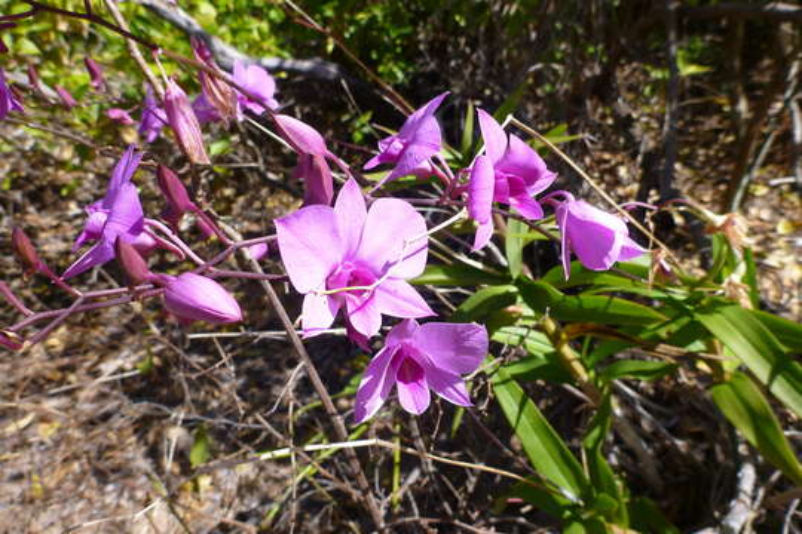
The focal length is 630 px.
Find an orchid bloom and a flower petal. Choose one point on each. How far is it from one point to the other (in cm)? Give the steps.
Orchid bloom: pixel (355, 261), depth ≈ 19.2 cm
Flower petal: pixel (309, 246), depth ≈ 17.8 cm
Difference in the image plane ≈ 1.3 cm
Depth difference = 19.2 - 17.8 = 1.4 cm
Distance = √(difference in the image plane² + depth difference²) = √(1.3² + 1.4²) = 1.9 cm
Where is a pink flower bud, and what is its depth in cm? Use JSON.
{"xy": [184, 123], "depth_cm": 20.1}
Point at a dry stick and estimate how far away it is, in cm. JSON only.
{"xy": [597, 189], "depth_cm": 24.8}
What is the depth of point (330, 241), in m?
0.181
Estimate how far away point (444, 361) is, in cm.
19.0
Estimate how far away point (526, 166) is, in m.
0.201
